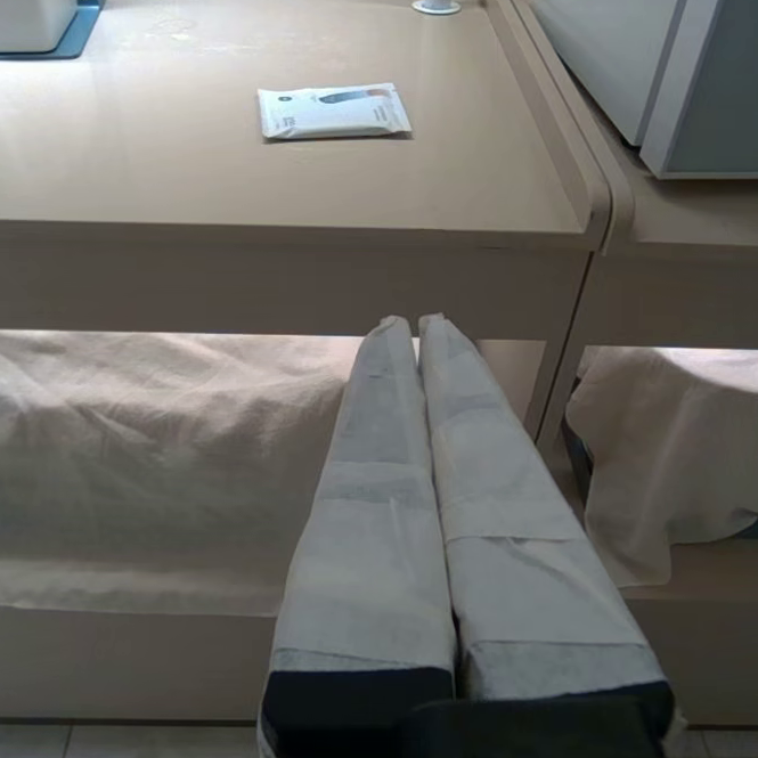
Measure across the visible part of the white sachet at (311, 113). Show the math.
True span: about 12.3 cm
Opposite edges: (261, 116), (403, 108)
Span in pixels = sqrt((403 - 261)^2 + (116 - 108)^2) = 142 px
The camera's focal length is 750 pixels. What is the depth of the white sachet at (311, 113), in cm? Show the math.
Depth = focal length * true span / span in pixels = 750 * 12.3 / 142 = 65.0 cm
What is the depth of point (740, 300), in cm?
56.3
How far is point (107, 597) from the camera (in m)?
0.871
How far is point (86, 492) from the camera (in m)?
0.863
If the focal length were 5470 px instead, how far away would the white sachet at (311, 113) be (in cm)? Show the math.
Depth = focal length * true span / span in pixels = 5470 * 12.3 / 142 = 473.8 cm
